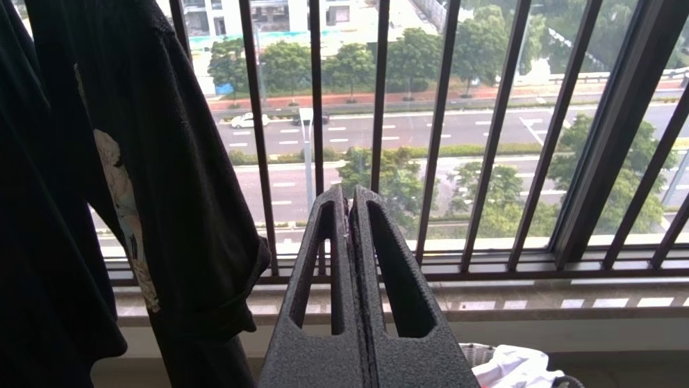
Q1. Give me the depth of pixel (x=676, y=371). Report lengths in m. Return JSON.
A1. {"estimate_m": 1.33}

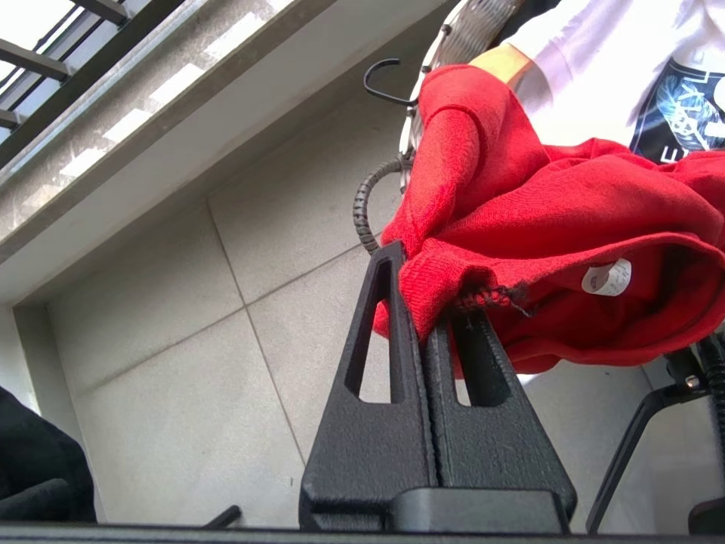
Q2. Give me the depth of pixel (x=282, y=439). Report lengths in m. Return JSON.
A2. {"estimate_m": 0.95}

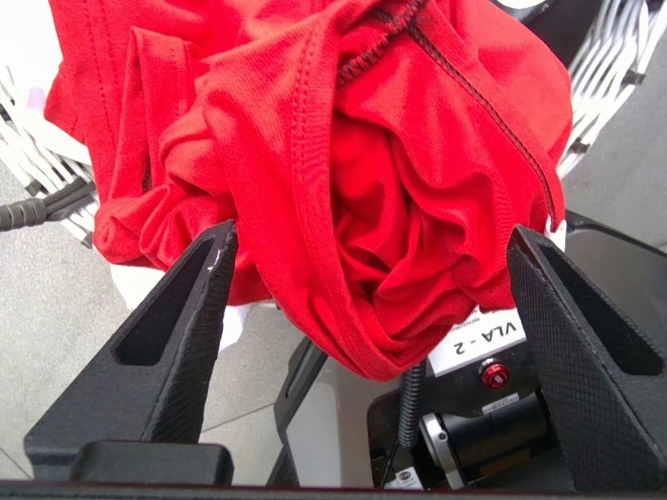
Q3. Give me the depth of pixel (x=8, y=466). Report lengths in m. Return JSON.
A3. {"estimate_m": 0.72}

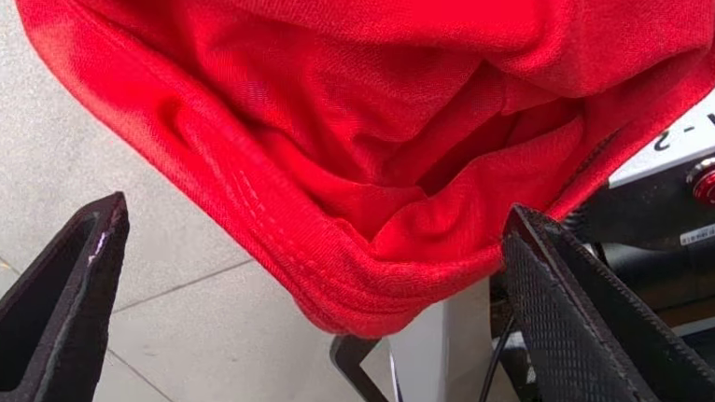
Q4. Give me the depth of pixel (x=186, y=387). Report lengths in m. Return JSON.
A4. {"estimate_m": 0.93}

